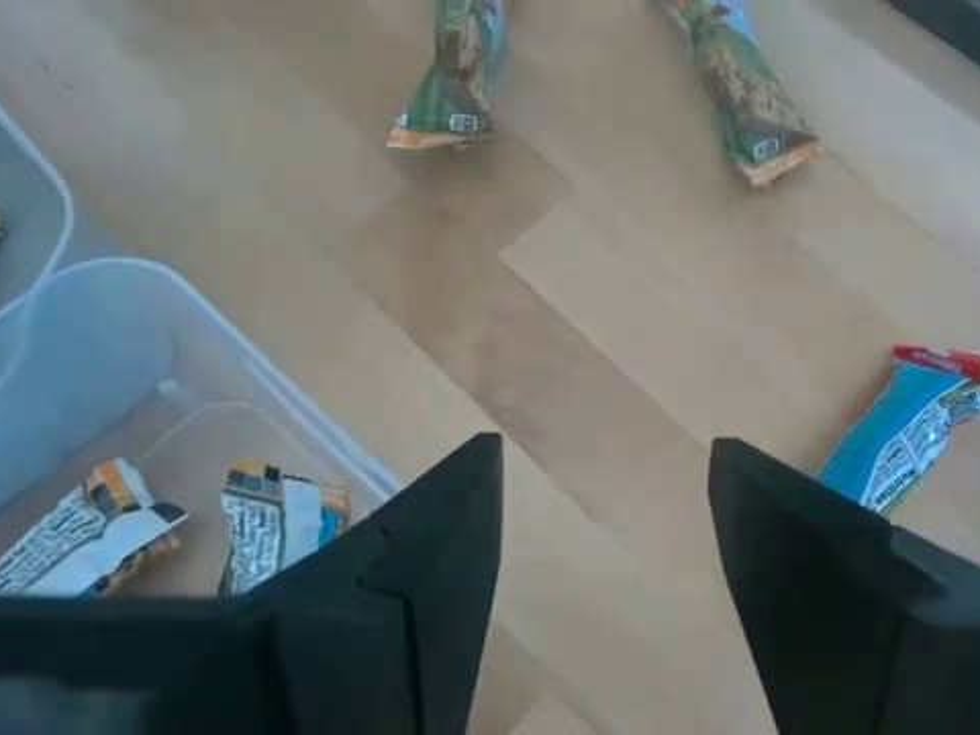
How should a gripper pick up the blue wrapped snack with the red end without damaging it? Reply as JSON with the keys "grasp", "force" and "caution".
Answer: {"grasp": "close the jaws across the narrow width of the wrapper, near its middle", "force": "gentle", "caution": "avoid squeezing hard, since the contents could be crushed or the wrapper could tear"}
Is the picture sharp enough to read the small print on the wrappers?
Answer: Mostly not, because the image is rather soft and the small print is blurred.
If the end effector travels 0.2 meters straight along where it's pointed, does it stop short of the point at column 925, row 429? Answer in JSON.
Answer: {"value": false}
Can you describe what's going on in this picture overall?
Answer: A black two-jawed gripper is open above a light wood surface with several wrapped snacks lying around. Two green and brown packets are near the top and a blue one with a red end is at the right. On the left are clear plastic containers, and one of them holds a couple of mostly white packets with orange and black ends.
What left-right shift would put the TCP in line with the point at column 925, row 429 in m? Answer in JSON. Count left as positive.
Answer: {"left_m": -0.115}
